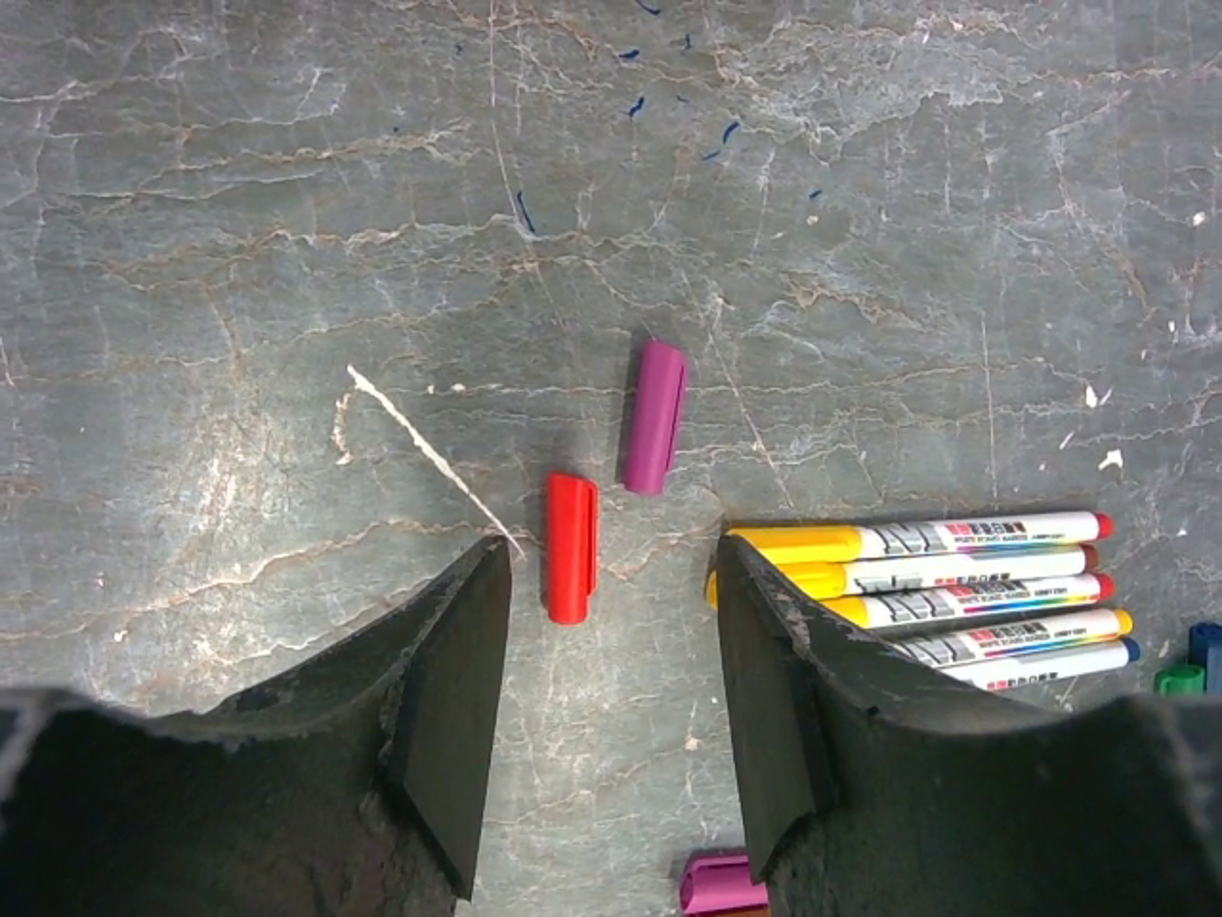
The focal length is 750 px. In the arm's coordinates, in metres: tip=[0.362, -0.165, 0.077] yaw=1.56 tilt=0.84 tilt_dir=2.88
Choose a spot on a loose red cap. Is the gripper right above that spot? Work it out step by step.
Loose red cap: pixel (569, 547)
Going straight down, the gripper lands at: (560, 516)
Error right in the picture ≈ 0.002 m
Error up in the picture ≈ -0.009 m
Picture right, in the arm's axes = (cos(yaw), sin(yaw)) = (cos(1.56), sin(1.56)) = (0.011, 1.000)
Picture up, in the arm's axes = (-sin(yaw), cos(yaw)) = (-1.000, 0.011)
Move = error right × picture right + error up × picture up = 0.002 × (0.011, 1.000) + (-0.009) × (-1.000, 0.011) = (0.009, 0.002) m
New position = tip + move = (0.362, -0.165) + (0.009, 0.002) = (0.371, -0.163) m
Length of the move = √(0.009² + 0.002²) = 0.009 m
Lined up (within 0.02 m)? 0.009 < 0.02, so yes
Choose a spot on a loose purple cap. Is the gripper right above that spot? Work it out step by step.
Loose purple cap: pixel (653, 392)
Going straight down, the gripper lands at: (560, 516)
Error right in the picture ≈ 0.026 m
Error up in the picture ≈ 0.032 m
Picture right, in the arm's axes = (cos(yaw), sin(yaw)) = (cos(1.56), sin(1.56)) = (0.011, 1.000)
Picture up, in the arm's axes = (-sin(yaw), cos(yaw)) = (-1.000, 0.011)
Move = error right × picture right + error up × picture up = 0.026 × (0.011, 1.000) + 0.032 × (-1.000, 0.011) = (-0.032, 0.026) m
New position = tip + move = (0.362, -0.165) + (-0.032, 0.026) = (0.330, -0.139) m
Length of the move = √((-0.032)² + 0.026²) = 0.041 m
Lined up (within 0.02 m)? 0.041 ≥ 0.02, so no
